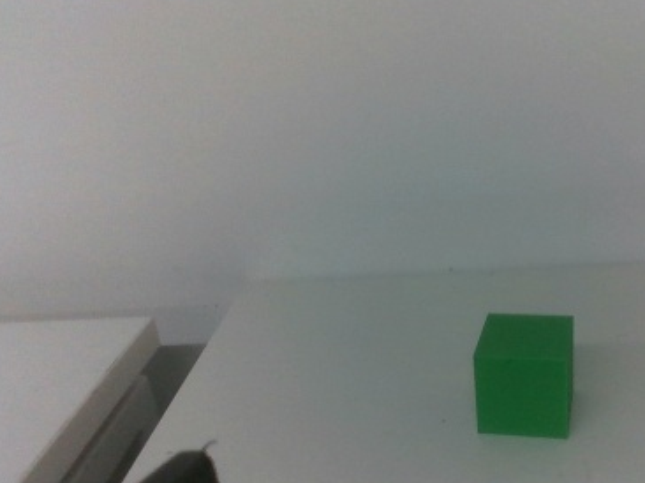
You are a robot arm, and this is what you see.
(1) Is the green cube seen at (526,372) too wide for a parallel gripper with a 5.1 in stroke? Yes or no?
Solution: No
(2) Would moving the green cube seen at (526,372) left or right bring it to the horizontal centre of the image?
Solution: Left
